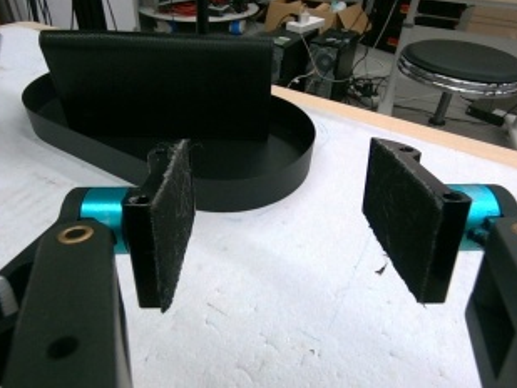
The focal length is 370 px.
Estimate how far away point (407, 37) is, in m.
1.55
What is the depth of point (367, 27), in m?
2.52
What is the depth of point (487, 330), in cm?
7.2
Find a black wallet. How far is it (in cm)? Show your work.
Position in the image: (166, 86)
Endpoints: (54, 82), (270, 88)
Size in the image = √((270 - 54)² + (88 - 82)²) = 216 px
Actual size ≈ 18.3 cm
Distance from the camera = focal length × actual size / size in the image = 370 × 18.3 / 216 = 31.3 cm
